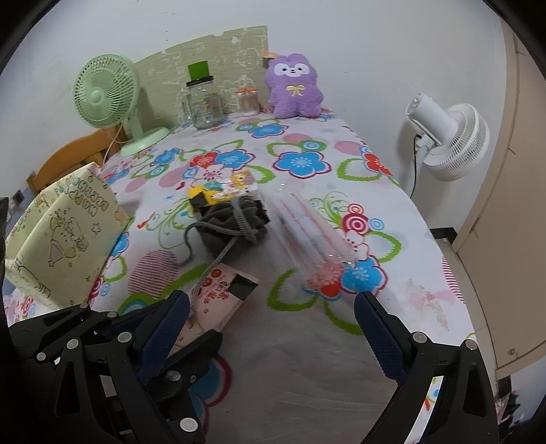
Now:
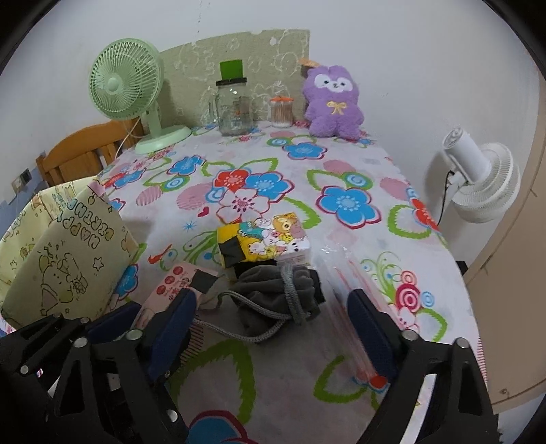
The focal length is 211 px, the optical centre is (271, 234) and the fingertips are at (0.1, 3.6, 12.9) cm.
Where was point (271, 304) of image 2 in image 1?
[224, 223]
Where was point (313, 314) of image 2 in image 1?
[260, 231]
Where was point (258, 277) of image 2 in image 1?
[215, 209]
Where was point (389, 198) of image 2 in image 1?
[341, 155]
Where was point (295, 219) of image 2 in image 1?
[248, 173]
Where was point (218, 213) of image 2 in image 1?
[192, 185]
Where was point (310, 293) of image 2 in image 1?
[252, 211]
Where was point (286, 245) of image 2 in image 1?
[240, 190]
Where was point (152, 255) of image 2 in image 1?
[139, 223]
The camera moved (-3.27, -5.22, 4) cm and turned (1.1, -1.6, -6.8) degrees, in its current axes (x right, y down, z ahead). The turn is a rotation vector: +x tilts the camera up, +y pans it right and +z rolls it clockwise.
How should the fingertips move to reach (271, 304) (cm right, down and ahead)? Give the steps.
Match in image 1: (224, 223)
Lens distortion: small
Without the rotation = (224, 223) rotated by (-1.1, 1.6, 6.8) degrees = (232, 222)
Disparity in y = 222 − 304 = -82 px
Pixels from centre = 222 − 234 = -12 px
Depth = (focal length × move down − pixels from centre × move ahead) / disparity = (211 × (-5.22) − (-12) × 4) / (-82) = (-1101.42 − (-48)) / (-82) = -1053.42 / (-82) = 12.8 cm
Right of the camera ≈ 0.0 cm
Down from the camera ≈ 4.5 cm
Offset = (right, down, depth) − fingertips = (0.0, 4.5, 12.8) − (0.1, 3.6, 12.9) = (-0.1, 0.9, -0.1) cm
Between the fingers? yes
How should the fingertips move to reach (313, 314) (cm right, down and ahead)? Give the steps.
Match in image 1: (260, 231)
Lens distortion: small
Without the rotation = (260, 231) rotated by (-1.1, 1.6, 6.8) degrees = (266, 234)
Disparity in y = 234 − 314 = -80 px
Pixels from centre = 234 − 234 = 0 px
Depth = (focal length × move down − pixels from centre × move ahead) / disparity = (211 × (-5.22) − 0 × 4) / (-80) = (-1101.42 − 0) / (-80) = -1101.42 / (-80) = 13.8 cm
Right of the camera ≈ 2.9 cm
Down from the camera ≈ 5.6 cm
Offset = (right, down, depth) − fingertips = (2.9, 5.6, 13.8) − (0.1, 3.6, 12.9) = (2.8, 2.0, 0.9) cm
Between the fingers? no
